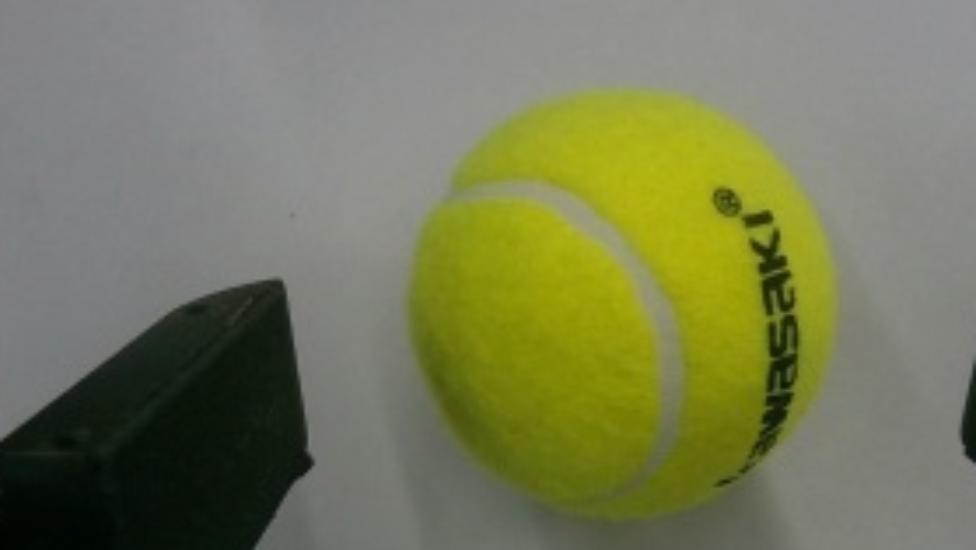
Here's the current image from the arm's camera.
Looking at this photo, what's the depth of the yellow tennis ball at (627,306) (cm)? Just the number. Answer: 9.4
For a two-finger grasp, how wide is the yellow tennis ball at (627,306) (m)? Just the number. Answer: 0.060
